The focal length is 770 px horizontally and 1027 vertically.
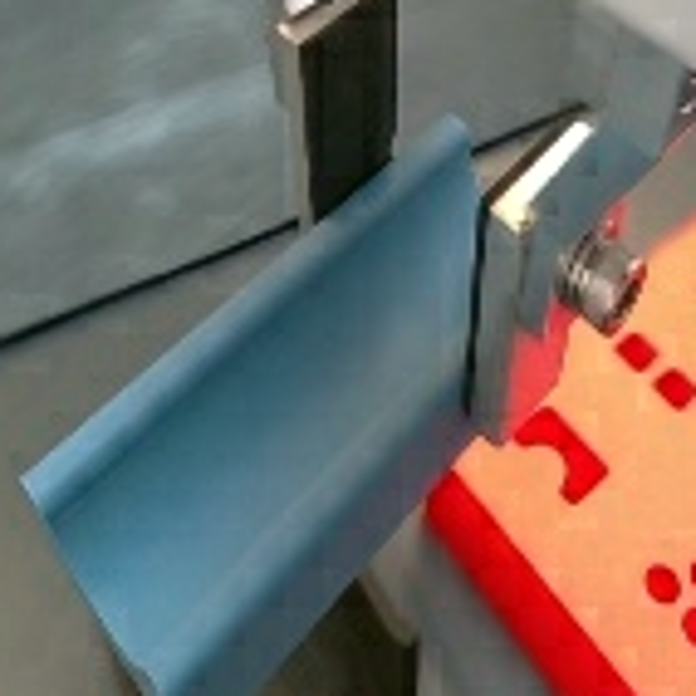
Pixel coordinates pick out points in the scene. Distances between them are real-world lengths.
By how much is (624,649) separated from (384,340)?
0.660 feet

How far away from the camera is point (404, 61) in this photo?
1.826 ft

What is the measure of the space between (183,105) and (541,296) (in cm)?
42.8

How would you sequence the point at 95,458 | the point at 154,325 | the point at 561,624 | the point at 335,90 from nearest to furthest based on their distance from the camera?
the point at 95,458 < the point at 335,90 < the point at 561,624 < the point at 154,325

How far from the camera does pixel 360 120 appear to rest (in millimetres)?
155

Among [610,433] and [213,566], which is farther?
[610,433]

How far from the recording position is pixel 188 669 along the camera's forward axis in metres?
0.115

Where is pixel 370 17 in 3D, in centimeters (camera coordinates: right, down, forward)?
(0.4, -4.6, 14.6)

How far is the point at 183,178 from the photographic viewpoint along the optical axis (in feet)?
1.673

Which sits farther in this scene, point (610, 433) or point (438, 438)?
point (610, 433)

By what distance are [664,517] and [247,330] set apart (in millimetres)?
253

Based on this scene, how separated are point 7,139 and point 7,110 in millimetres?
13

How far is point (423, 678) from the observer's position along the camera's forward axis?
342 mm

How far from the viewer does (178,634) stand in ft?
0.379

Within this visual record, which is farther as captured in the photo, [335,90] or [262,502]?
[335,90]

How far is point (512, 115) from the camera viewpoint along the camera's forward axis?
0.577 metres

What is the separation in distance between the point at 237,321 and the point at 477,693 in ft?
0.816

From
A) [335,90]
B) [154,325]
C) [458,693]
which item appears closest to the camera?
[335,90]

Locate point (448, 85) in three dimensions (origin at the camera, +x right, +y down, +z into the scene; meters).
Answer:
(0.073, -0.141, 0.564)

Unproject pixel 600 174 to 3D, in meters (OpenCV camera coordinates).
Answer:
(0.038, -0.020, 0.116)

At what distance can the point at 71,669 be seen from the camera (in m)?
0.356

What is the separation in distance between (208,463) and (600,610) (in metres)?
0.226

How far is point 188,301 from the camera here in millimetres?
496
